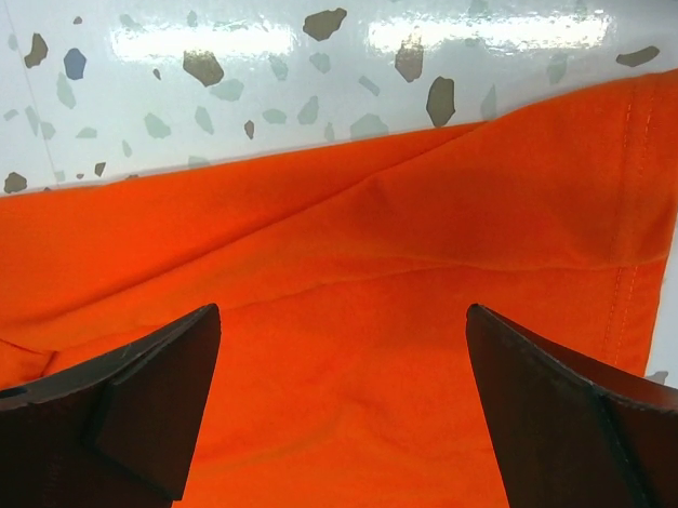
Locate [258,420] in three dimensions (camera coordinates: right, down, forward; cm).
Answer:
(-5.3, 11.2, 28.2)

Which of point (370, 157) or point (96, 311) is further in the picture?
point (96, 311)

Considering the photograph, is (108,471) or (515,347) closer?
(108,471)

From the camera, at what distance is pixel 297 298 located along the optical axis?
0.240 m

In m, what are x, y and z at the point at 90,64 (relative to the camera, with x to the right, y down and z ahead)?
(-0.125, -0.095, 0.215)

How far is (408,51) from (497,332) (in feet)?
0.412

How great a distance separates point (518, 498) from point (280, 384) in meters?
0.183

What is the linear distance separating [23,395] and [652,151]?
21.6 cm

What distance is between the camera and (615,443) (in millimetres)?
65

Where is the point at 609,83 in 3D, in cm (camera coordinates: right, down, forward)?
(10.8, -6.8, 16.7)

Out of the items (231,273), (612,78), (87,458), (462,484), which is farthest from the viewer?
(462,484)

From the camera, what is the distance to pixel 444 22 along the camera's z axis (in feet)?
0.568

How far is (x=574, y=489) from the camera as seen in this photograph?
0.078 m

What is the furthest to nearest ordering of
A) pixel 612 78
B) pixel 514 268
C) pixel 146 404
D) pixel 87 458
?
pixel 514 268 → pixel 612 78 → pixel 146 404 → pixel 87 458

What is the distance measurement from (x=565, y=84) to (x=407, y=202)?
8.0cm

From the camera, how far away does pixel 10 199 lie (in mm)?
254

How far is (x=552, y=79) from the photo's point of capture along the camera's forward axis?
0.172 m

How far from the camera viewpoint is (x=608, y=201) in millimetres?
181

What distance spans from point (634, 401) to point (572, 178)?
140 millimetres

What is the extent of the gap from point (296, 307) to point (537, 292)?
0.418 feet

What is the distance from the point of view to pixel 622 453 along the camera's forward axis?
6.4 centimetres

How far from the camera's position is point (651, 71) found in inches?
6.43

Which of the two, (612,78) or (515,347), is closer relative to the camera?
(515,347)
